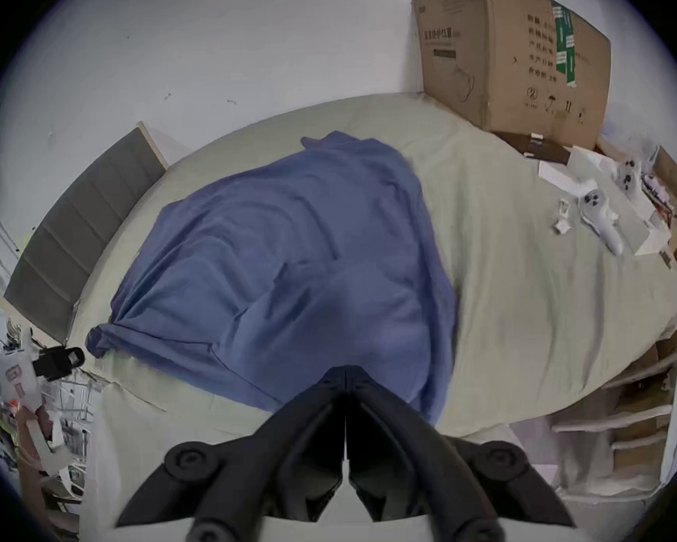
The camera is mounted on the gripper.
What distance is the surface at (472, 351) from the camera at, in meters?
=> 0.168 meters from the camera.
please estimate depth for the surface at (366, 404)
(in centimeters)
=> I'd say 7.2 centimeters.
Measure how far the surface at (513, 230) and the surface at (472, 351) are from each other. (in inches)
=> They're about 7.1 inches apart.
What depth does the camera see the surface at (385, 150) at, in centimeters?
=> Around 37.0 centimeters.
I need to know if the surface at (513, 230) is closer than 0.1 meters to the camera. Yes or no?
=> no
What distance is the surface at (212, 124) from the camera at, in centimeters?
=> It's roughly 90.4 centimeters from the lens.
